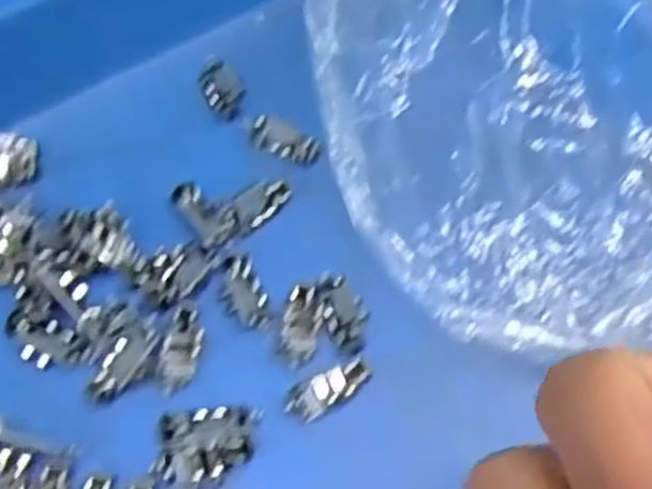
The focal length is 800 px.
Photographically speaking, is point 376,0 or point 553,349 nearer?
point 553,349

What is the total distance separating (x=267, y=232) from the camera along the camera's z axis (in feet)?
0.823

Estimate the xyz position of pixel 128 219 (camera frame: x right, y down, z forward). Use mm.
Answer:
(-60, -8, 246)

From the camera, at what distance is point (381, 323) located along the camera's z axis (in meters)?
0.235

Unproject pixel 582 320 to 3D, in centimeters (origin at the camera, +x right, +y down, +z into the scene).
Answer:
(8.0, 2.4, 24.9)

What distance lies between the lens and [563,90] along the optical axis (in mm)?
296

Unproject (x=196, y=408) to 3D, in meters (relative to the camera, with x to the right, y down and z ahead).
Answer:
(-0.035, 0.044, 0.219)

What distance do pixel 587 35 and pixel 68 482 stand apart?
0.227 metres

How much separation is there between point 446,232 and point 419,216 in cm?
1.0

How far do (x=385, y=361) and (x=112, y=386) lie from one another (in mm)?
76

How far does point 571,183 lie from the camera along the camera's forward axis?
0.913 feet

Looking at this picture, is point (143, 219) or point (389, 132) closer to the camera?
point (143, 219)

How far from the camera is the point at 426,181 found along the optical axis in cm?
26.7

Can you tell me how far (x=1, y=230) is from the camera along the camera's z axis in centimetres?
23.6

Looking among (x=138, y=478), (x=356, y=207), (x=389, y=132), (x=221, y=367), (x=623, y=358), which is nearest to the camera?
(x=623, y=358)

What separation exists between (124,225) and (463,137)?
11.6 centimetres

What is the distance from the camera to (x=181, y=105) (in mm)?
276

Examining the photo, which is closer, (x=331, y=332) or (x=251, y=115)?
(x=331, y=332)

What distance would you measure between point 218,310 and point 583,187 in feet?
0.443

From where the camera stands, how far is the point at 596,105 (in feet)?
0.955

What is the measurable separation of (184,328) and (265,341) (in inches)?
0.91

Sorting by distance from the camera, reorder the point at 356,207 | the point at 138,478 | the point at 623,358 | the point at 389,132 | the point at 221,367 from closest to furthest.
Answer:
the point at 623,358 → the point at 138,478 → the point at 221,367 → the point at 356,207 → the point at 389,132

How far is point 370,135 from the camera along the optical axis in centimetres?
26.9
